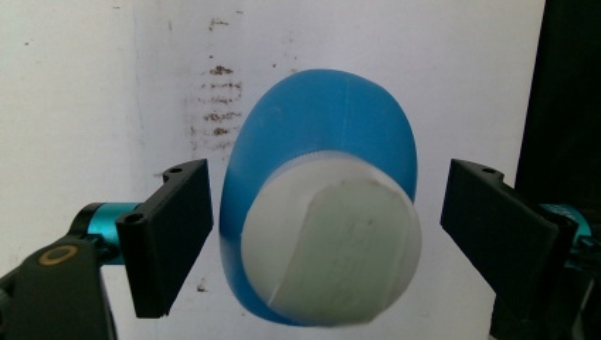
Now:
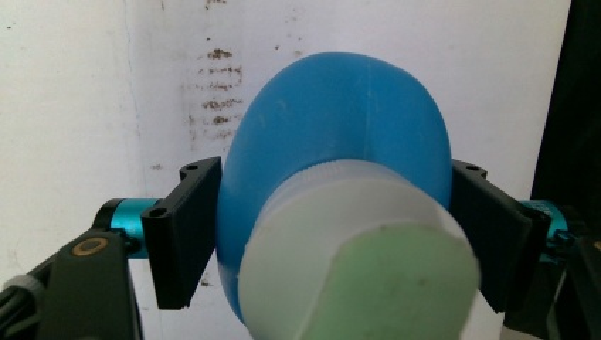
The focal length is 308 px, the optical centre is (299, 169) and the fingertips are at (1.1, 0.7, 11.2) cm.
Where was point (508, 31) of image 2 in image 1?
[485, 54]
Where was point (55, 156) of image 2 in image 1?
[62, 164]
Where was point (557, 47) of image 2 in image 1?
[530, 68]
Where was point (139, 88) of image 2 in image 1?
[145, 101]
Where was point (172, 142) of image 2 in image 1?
[174, 151]
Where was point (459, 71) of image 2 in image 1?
[443, 89]
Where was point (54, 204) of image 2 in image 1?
[58, 210]
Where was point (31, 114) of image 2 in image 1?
[42, 123]
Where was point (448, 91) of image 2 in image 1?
[433, 107]
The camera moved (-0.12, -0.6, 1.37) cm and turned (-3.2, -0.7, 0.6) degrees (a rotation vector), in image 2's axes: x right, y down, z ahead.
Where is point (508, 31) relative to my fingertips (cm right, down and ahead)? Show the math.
Same point in image 1: (485, 54)
Lens distortion: small
Corrected for the turn = (485, 54) rotated by (3.2, 0.7, -0.6) degrees = (493, 31)
Disparity in x = 493 - 508 = -15 px
Pixels from centre = 493 - 299 = 194 px
Depth = (focal length * move right - pixels from centre * move ahead) / disparity = (308 * (-0.12) - 194 * 1.37) / (-15) = (-36.96 - 265.78) / (-15) = -302.74 / (-15) = 20.2 cm
Right of the camera: about 13.9 cm
Down from the camera: about -9.1 cm
From the fingertips = (right, down, depth) - fingertips = (13.9, -9.1, 20.2) - (1.1, 0.7, 11.2) = (12.8, -9.8, 9.0) cm
Is that point where the fingertips would close? no
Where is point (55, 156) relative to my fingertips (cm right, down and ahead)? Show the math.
Same point in image 1: (62, 164)
Lens distortion: small
Corrected for the turn = (62, 164) rotated by (3.2, 0.7, -0.6) degrees = (67, 149)
Disparity in x = 67 - 55 = 12 px
Pixels from centre = 67 - 299 = -232 px
Depth = (focal length * move right - pixels from centre * move ahead) / disparity = (308 * (-0.12) - (-232) * 1.37) / 12 = (-36.96 - (-317.84)) / 12 = 280.88 / 12 = 23.4 cm
Right of the camera: about -18.7 cm
Down from the camera: about -1.0 cm
From the fingertips = (right, down, depth) - fingertips = (-18.7, -1.0, 23.4) - (1.1, 0.7, 11.2) = (-19.8, -1.7, 12.2) cm
Is that point where the fingertips would close? no
